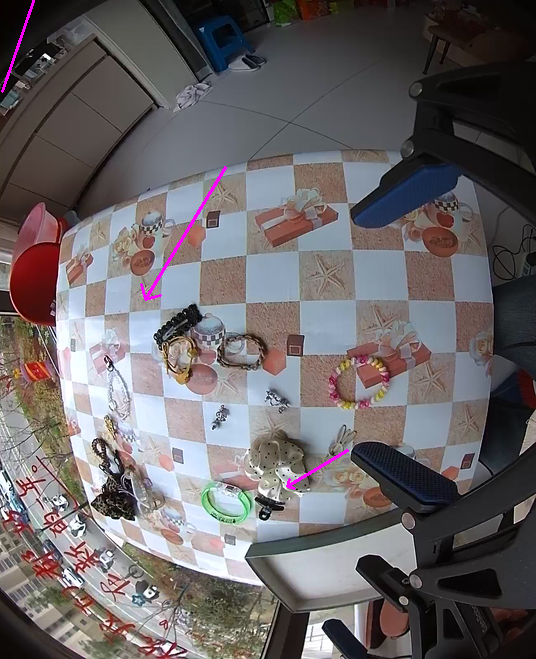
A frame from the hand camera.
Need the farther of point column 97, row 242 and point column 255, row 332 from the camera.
Point column 97, row 242.
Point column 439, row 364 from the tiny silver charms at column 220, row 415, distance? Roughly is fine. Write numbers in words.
Twenty-nine centimetres.
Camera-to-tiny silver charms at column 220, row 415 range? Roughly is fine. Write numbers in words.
Thirty-two centimetres.
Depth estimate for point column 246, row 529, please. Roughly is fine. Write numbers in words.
Thirty-two centimetres.
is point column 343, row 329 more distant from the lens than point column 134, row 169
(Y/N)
N.
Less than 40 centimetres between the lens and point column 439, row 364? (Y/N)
Y.
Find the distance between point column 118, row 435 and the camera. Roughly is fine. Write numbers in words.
Thirty-six centimetres.
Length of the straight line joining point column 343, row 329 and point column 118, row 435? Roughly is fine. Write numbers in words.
Forty-two centimetres.
